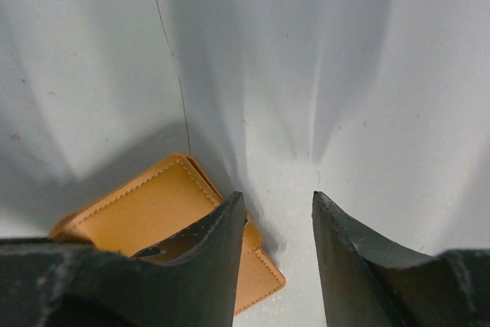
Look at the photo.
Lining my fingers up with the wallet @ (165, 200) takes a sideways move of 2 in to the left.
